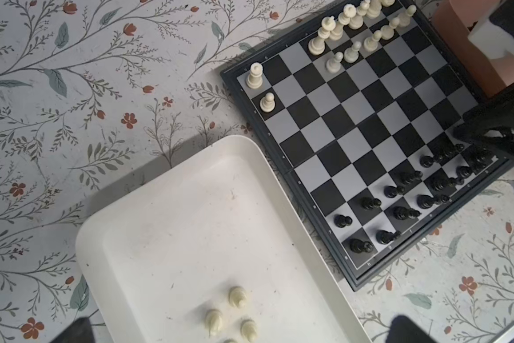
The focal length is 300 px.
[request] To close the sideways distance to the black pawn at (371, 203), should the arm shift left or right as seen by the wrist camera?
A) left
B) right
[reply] B)
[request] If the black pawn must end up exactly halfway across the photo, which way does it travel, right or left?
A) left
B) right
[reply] A)
